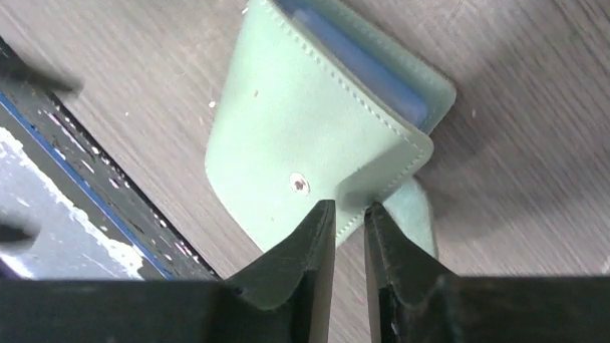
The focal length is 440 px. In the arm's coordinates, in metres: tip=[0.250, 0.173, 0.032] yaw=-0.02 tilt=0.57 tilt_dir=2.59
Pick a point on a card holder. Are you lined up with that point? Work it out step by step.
Card holder: pixel (333, 106)
Where the gripper would land: (347, 210)
Error right in the picture ≈ -0.006 m
Error up in the picture ≈ 0.037 m
Picture right, in the arm's axes = (cos(yaw), sin(yaw)) = (cos(-0.02), sin(-0.02)) = (1.000, -0.020)
Picture up, in the arm's axes = (-sin(yaw), cos(yaw)) = (0.020, 1.000)
Move = error right · picture right + error up · picture up = -0.006 · (1.000, -0.020) + 0.037 · (0.020, 1.000) = (-0.005, 0.037) m
Goal = tip + move = (0.250, 0.173) + (-0.005, 0.037) = (0.245, 0.210) m
Length of the move = √((-0.005)² + 0.037²) = 0.037 m
Lined up (within 0.02 m)? 0.037 ≥ 0.02, so no
